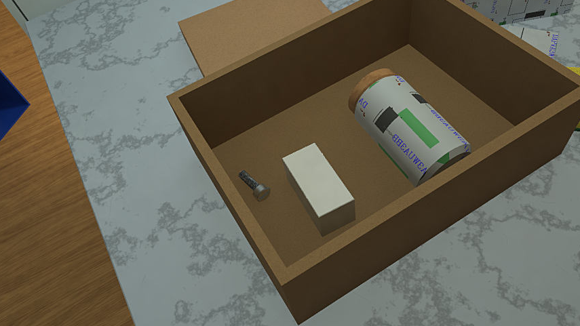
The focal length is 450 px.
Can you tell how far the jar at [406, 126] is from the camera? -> 50.1 centimetres
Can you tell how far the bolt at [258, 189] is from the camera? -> 58.9 centimetres
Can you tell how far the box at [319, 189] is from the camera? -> 54.2 centimetres
